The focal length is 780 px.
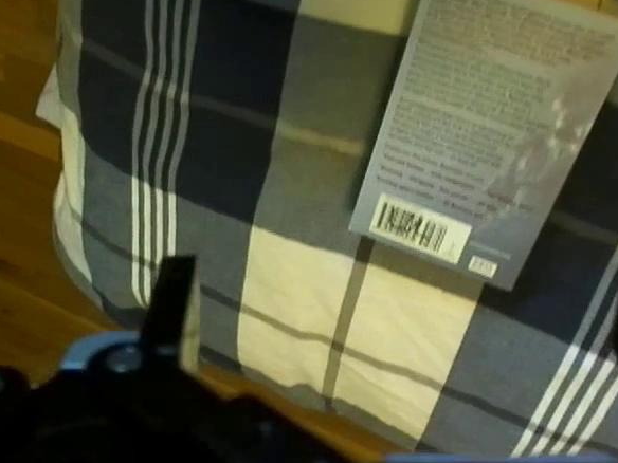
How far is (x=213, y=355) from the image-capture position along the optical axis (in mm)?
665

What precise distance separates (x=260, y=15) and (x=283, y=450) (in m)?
0.402

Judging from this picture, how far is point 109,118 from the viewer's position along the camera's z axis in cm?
54.5

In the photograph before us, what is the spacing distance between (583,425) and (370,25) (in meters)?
0.297

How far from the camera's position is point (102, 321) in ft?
5.542

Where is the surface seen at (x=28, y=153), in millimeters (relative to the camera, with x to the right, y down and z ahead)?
(-554, -153, 1492)

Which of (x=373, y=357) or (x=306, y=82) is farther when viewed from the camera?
(x=373, y=357)

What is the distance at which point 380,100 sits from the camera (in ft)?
1.527

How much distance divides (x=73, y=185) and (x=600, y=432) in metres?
0.428

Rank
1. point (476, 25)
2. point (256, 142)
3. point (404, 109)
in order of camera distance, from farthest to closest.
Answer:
point (256, 142) > point (404, 109) > point (476, 25)

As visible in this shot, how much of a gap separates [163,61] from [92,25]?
0.064 metres

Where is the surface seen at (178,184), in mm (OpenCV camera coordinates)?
(-92, -33, 540)

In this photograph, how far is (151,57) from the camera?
0.504 meters

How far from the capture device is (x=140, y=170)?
546 mm

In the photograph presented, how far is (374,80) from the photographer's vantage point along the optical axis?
45.9cm

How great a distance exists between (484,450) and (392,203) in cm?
21.7

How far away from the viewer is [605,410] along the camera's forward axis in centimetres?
51.4

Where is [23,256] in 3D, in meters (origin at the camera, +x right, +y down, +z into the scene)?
(-0.623, 0.054, 1.660)

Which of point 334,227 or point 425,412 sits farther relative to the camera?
point 425,412

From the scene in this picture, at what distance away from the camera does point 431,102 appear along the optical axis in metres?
0.438

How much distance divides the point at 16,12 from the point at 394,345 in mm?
1063

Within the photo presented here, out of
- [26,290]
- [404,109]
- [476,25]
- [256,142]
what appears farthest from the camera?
[26,290]

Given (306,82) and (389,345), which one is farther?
(389,345)
